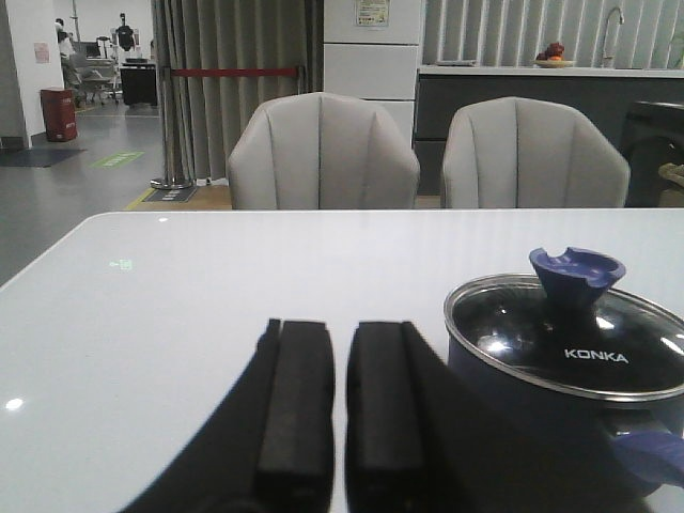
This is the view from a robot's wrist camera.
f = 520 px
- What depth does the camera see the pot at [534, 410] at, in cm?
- ~31.5 cm
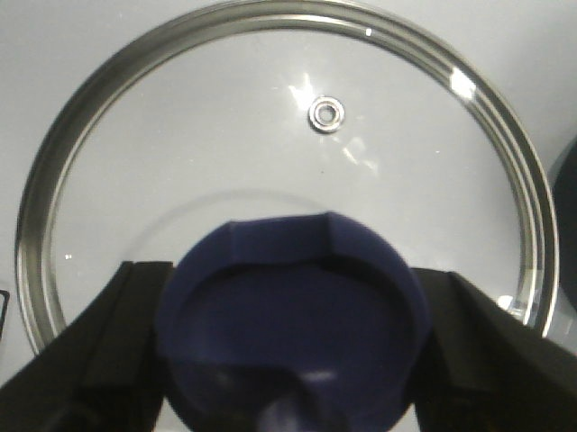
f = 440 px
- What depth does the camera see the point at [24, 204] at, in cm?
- ~15.6 cm
